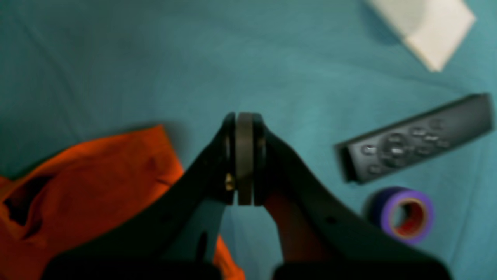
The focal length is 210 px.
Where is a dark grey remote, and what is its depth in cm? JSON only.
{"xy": [415, 140], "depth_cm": 18.6}
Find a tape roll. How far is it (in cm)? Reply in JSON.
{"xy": [405, 214], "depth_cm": 20.3}
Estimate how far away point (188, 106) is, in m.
0.171
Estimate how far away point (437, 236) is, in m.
0.213
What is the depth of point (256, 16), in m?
0.172
